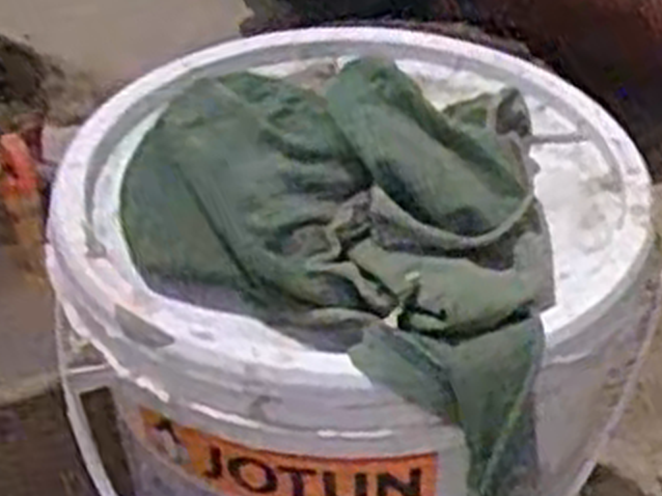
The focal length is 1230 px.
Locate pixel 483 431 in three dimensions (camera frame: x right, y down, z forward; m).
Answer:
(0.067, 0.081, 0.539)

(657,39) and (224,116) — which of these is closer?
(224,116)

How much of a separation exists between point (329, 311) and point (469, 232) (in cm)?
7.7

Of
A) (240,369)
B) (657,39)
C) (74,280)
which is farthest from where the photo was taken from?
(657,39)

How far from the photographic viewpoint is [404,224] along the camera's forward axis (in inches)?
22.73

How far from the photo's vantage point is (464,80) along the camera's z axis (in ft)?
2.496

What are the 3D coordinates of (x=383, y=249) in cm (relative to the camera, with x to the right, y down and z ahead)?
(2.4, 0.1, 58.0)

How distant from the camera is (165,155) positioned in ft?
2.110

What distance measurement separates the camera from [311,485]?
59.7 cm

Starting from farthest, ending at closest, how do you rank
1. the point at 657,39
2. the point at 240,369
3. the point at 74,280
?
the point at 657,39 > the point at 74,280 > the point at 240,369

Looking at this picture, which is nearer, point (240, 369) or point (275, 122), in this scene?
point (240, 369)

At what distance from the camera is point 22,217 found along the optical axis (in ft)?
3.284

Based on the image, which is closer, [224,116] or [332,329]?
[332,329]

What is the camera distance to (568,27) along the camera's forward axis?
1.294m

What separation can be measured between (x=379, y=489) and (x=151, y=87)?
27.1cm

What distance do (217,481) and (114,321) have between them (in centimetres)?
10.1

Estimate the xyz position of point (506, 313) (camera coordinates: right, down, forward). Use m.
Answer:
(0.079, 0.030, 0.555)

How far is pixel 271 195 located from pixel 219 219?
0.028 metres

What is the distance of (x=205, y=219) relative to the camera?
599 mm

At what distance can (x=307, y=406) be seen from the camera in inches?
21.57

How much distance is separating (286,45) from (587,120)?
196mm

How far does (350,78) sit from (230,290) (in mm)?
120

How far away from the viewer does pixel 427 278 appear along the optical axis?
0.566 meters
